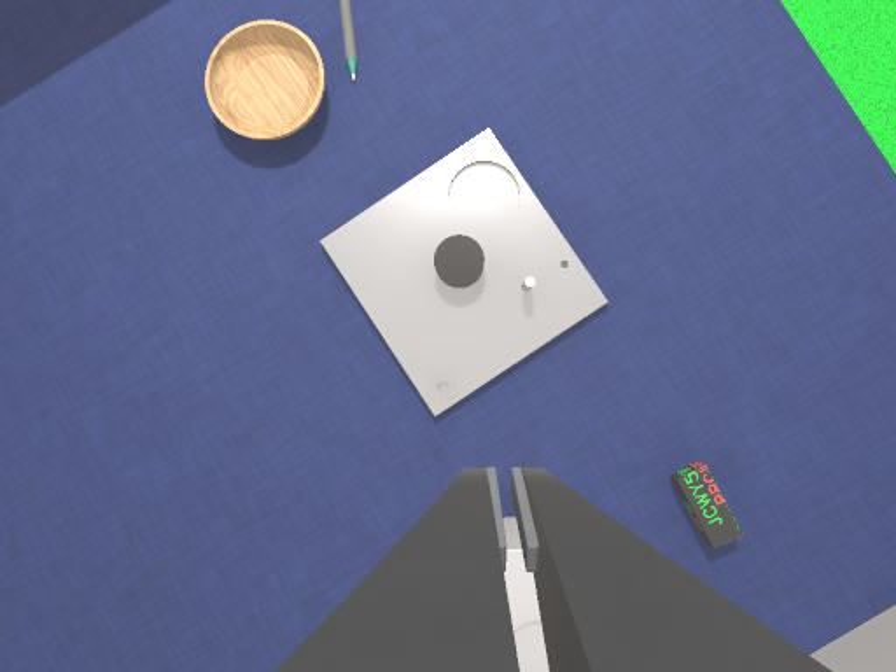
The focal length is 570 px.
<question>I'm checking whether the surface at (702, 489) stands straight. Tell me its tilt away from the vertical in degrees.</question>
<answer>about 90 deg</answer>
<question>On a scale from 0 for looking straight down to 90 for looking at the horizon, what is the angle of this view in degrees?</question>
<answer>about 3 deg</answer>
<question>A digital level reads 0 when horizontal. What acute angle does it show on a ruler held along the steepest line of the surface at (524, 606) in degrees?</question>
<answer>about 0 deg</answer>
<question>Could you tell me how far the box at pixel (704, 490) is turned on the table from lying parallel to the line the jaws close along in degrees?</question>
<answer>about 62 deg</answer>
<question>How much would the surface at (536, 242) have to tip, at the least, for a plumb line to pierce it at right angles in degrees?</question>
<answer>about 0 deg</answer>
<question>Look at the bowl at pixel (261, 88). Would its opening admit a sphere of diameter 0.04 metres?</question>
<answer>yes</answer>
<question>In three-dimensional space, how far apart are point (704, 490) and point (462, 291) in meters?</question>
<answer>about 0.22 metres</answer>
